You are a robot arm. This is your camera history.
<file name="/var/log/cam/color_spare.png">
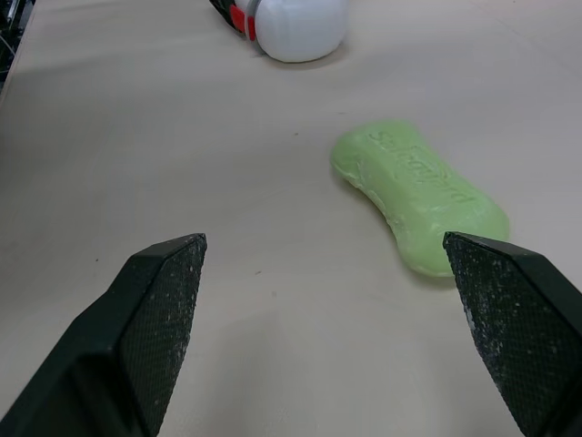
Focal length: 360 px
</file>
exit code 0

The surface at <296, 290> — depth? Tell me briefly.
Roughly 14.6 centimetres.

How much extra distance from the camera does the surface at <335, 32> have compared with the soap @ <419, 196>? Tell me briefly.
About 9.8 centimetres.

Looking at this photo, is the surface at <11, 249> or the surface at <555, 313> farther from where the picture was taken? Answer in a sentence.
The surface at <11, 249> is the farther one.

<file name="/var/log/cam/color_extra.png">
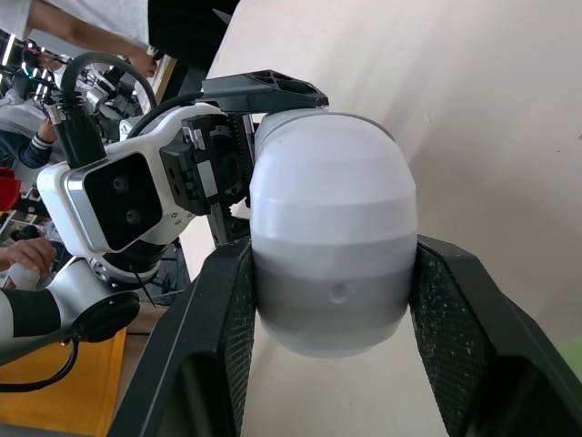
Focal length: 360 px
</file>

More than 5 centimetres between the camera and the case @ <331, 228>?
Yes.

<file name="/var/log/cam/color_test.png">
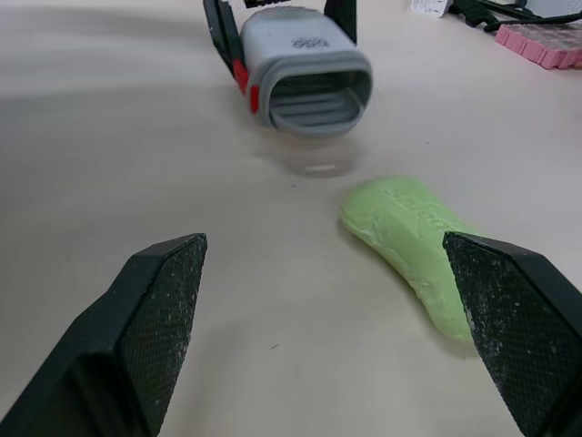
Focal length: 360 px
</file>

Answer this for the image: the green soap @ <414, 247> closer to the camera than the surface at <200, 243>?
No.

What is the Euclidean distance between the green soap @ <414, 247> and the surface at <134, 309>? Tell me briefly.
Straight line: 11.8 centimetres.

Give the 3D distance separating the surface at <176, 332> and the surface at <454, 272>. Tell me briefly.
Roughly 7.6 centimetres.

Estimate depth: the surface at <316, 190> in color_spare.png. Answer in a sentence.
That's 18.7 centimetres.

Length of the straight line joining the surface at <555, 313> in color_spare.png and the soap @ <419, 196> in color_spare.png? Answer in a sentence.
I'd say 9.2 centimetres.

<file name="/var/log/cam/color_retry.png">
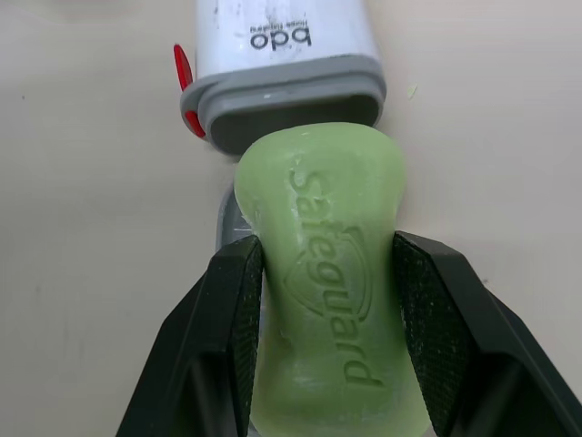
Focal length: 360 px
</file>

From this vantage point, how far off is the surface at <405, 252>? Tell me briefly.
Estimated at 8.6 centimetres.

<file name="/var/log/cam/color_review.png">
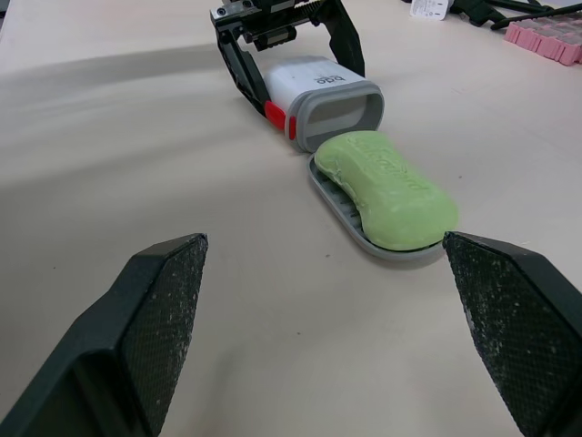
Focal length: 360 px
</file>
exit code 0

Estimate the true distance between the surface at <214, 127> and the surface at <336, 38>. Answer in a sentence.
My estimate is 12.2 centimetres.

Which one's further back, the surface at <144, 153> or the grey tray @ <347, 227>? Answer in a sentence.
The surface at <144, 153> is farther.

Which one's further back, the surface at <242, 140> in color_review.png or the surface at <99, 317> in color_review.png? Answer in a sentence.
The more distant is the surface at <242, 140> in color_review.png.

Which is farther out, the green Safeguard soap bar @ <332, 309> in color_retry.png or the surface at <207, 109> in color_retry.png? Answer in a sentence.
The surface at <207, 109> in color_retry.png is the farther one.

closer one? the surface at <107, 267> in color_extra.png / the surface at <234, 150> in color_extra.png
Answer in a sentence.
Pretty sure it's the surface at <234, 150> in color_extra.png.

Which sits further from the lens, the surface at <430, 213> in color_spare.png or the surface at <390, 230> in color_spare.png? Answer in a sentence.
The farther one is the surface at <390, 230> in color_spare.png.

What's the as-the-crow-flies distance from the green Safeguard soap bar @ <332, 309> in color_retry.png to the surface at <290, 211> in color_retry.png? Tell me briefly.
Straight line: 2.7 centimetres.

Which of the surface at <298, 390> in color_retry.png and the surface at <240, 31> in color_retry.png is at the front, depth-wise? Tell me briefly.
Closer: the surface at <298, 390> in color_retry.png

